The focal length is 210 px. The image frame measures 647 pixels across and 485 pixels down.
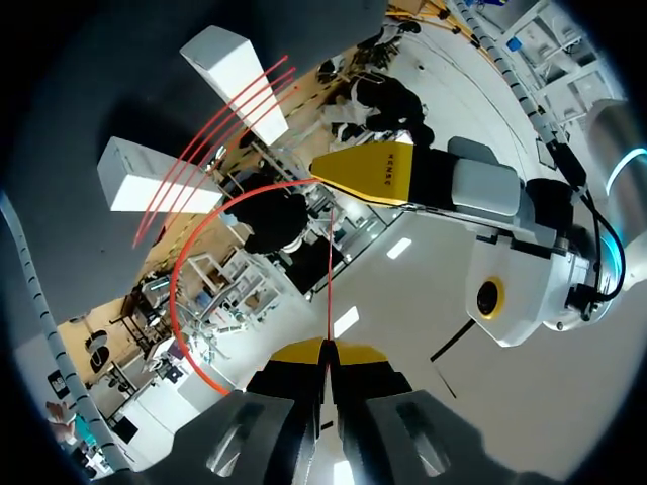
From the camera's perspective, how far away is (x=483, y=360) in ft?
3.786

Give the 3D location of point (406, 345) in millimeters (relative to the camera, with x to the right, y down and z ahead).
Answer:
(868, 1094, 2097)

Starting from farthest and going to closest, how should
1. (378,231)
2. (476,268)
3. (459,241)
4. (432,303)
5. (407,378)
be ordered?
(378,231)
(459,241)
(432,303)
(407,378)
(476,268)

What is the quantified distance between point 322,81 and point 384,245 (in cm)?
489.9

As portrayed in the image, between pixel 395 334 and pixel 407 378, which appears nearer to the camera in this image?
pixel 407 378

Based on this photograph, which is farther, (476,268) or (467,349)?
(467,349)

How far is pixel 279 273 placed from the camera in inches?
200.63

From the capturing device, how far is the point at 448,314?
1949mm

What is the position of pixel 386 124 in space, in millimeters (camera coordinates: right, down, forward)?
(445, -952, 1418)

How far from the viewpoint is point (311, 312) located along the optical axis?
5065 millimetres

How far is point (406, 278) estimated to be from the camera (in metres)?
3.396

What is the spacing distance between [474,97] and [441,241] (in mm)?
2491

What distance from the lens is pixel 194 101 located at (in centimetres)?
25.3

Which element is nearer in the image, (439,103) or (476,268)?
(476,268)

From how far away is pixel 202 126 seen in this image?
12.80 inches

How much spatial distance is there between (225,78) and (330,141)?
12.416 ft

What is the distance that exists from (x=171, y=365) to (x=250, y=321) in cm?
241.9

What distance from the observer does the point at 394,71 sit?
2122 mm

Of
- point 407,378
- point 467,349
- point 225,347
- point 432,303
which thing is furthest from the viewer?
point 225,347

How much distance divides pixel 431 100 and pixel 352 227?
462.6cm

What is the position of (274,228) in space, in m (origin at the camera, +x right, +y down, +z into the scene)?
(-0.378, -0.128, 1.437)

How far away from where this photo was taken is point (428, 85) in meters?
1.949

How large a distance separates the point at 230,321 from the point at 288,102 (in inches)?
192.13
